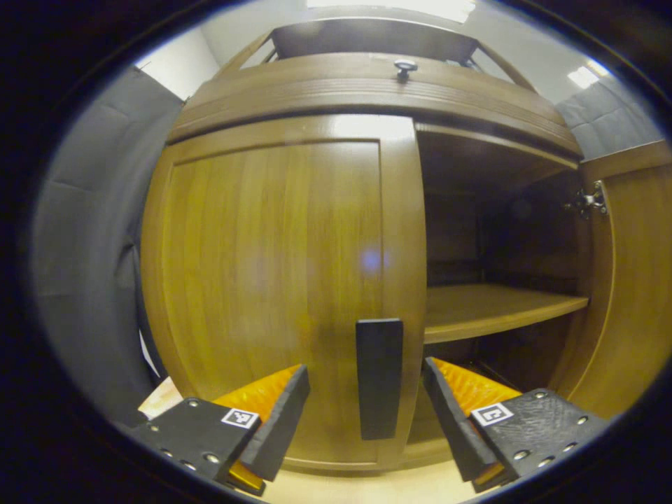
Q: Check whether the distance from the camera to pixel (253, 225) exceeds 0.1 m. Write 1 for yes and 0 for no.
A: 1
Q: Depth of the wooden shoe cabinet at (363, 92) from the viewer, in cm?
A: Somewhere near 17.9 cm.
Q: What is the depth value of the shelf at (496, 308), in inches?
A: Around 9.1 in.
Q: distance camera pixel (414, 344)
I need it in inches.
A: Roughly 6.6 in.
